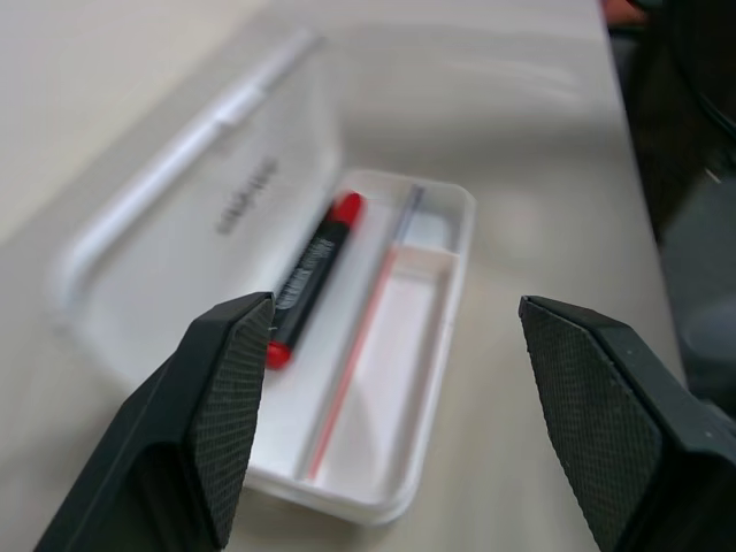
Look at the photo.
Q: What distance is the spot at column 427, row 189 from the camera at?
A: Its depth is about 29 cm.
Q: Range to the spot at column 232, row 340?
A: 7 cm, roughly.
Q: How much larger is the depth of the spot at column 450, row 284 than that of the spot at column 406, row 487?
A: The gap is 7 cm.
Q: what's the real distance the spot at column 284, row 292 to the spot at column 450, row 284
A: Roughly 9 cm.
Q: Is the spot at column 408, row 261 nearer to the point the photo was taken from than the spot at column 396, row 504?
A: no
Q: How far away does the spot at column 284, row 292 sit from the point where this was shot?
A: It's 23 cm away.
Q: Measure the spot at column 396, row 504 to the spot at column 427, row 189, straight line.
A: About 19 cm, straight-line.
